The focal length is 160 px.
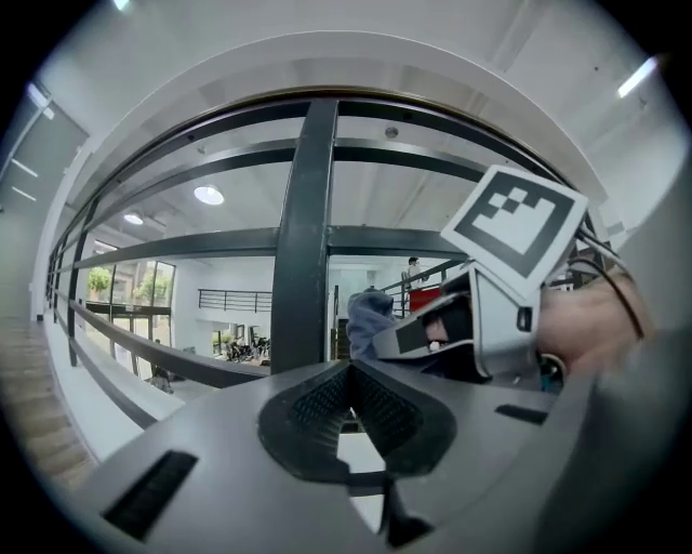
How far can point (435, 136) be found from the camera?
93.02 inches

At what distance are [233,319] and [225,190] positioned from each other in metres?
4.915

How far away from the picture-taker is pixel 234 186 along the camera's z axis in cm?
359.6

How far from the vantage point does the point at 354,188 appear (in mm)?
4251

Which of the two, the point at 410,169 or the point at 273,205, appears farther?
the point at 273,205

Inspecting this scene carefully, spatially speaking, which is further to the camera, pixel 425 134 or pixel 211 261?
pixel 211 261

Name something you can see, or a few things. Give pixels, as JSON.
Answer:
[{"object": "cloth", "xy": [370, 319]}, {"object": "post", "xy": [304, 239]}]

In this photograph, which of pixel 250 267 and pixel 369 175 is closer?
pixel 369 175

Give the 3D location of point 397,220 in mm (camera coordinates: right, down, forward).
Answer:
(1692, -2096, 5509)

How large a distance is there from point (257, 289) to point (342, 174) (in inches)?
214.51

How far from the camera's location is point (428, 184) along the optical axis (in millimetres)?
3618

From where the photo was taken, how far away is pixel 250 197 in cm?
418.1

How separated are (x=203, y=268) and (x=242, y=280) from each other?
2.336 m

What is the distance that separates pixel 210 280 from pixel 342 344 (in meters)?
6.589

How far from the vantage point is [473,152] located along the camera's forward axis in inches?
93.28

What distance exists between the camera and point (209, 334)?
20.843ft

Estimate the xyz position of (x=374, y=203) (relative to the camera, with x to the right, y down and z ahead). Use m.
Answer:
(0.793, -2.398, 4.914)

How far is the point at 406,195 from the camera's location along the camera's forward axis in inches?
171.62
